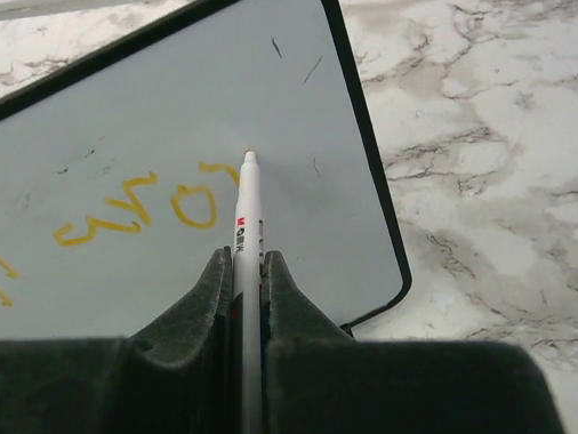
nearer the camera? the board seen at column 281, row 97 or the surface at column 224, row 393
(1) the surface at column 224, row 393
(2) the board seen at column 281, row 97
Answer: (1)
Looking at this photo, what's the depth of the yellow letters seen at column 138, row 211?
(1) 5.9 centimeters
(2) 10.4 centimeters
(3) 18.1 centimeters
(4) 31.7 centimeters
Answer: (3)
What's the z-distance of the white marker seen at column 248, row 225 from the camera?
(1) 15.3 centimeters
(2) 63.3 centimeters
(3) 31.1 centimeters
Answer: (1)
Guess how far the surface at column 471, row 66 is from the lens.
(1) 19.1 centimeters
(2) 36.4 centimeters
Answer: (2)
